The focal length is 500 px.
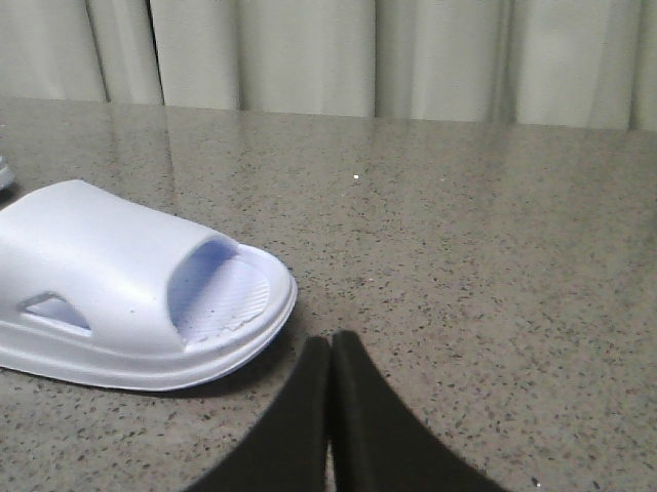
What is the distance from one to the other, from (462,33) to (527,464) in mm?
491

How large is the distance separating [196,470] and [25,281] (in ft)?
0.33

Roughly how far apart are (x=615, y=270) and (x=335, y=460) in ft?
0.87

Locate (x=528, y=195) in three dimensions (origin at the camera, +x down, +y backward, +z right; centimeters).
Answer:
(-3.2, -40.1, 15.5)

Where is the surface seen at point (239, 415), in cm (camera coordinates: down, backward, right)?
(7.0, -19.6, -3.6)

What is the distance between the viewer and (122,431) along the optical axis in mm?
188

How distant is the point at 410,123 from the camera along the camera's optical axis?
58.7cm

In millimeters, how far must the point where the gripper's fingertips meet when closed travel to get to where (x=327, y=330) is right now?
127

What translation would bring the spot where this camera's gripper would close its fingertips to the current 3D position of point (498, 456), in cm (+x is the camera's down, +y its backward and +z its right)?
(4.8, -6.4, 5.9)

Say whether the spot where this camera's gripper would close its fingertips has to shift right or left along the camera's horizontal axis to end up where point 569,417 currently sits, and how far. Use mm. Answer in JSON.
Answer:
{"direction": "right", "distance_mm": 92}

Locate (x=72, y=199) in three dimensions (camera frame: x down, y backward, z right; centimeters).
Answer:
(-1.7, -23.2, -11.9)

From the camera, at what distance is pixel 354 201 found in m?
0.38

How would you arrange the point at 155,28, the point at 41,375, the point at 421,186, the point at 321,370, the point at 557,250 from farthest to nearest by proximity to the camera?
the point at 155,28, the point at 421,186, the point at 557,250, the point at 41,375, the point at 321,370

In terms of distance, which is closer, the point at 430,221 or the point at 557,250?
the point at 557,250

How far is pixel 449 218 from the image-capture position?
0.36 metres

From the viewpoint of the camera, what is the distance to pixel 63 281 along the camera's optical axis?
19.9 cm

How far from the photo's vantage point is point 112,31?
0.61 metres

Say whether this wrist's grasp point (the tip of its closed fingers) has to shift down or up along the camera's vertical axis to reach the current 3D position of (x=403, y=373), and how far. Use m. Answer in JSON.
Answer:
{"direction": "down", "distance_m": 0.028}

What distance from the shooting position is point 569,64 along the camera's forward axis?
554 millimetres

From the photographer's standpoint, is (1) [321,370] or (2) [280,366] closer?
(1) [321,370]

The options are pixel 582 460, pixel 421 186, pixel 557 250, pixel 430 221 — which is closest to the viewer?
pixel 582 460

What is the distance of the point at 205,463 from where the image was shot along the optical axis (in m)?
0.18

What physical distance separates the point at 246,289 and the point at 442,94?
43.3 centimetres

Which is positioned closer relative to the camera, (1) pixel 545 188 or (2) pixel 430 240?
(2) pixel 430 240

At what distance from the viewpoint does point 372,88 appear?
23.65 inches

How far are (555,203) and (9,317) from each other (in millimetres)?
357

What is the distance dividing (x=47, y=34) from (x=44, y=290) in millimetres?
560
